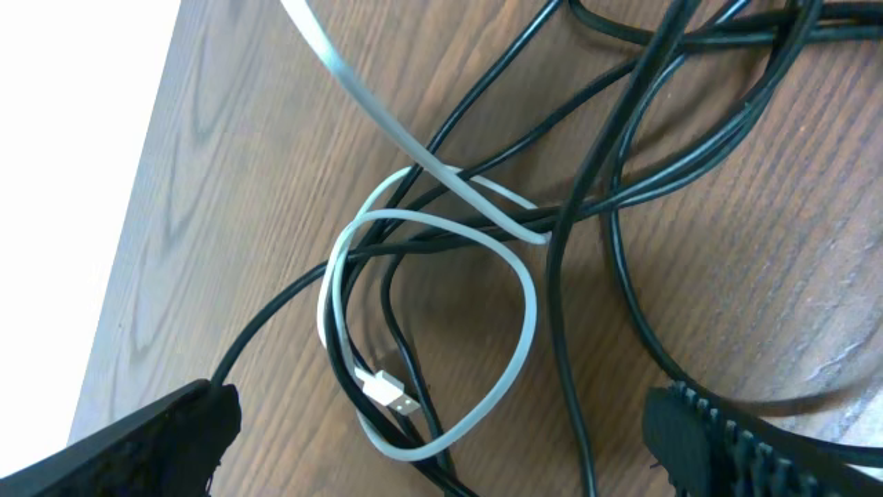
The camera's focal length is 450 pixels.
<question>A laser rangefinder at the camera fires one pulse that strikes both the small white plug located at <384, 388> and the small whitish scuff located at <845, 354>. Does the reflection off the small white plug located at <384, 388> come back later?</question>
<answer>Yes</answer>
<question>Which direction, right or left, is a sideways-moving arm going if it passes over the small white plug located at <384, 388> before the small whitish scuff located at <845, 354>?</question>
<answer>Right</answer>
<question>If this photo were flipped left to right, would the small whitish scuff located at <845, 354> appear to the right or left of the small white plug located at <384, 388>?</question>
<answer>Left</answer>
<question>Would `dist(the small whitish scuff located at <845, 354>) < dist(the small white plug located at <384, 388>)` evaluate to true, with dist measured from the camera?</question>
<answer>Yes</answer>
